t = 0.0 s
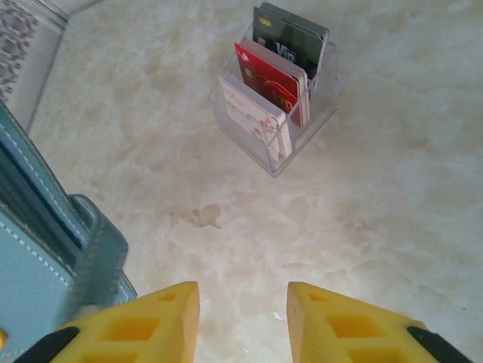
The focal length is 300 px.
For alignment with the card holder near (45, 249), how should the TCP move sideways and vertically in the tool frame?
Go 6.5 cm to the left and 1.1 cm up.
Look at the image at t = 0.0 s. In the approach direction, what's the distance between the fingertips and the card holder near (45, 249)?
About 1.0 cm along the axis.
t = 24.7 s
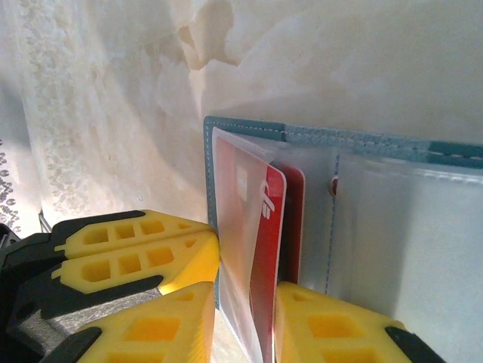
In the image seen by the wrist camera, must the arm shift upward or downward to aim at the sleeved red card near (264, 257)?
It has to go up to point at the sleeved red card near (264, 257).
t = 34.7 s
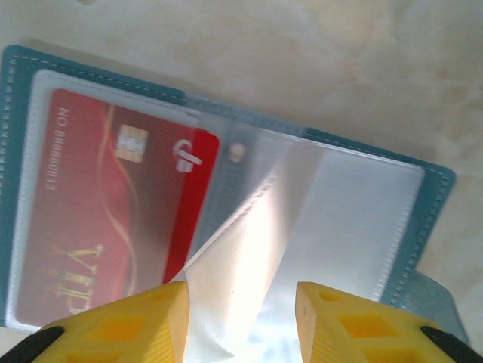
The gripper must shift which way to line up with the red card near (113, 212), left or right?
I'd say left.
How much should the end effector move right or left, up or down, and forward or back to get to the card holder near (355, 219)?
It's 4.0 cm to the right, 1.5 cm up and 2.1 cm forward.
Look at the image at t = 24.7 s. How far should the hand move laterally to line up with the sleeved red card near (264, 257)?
0.6 cm to the right, approximately.
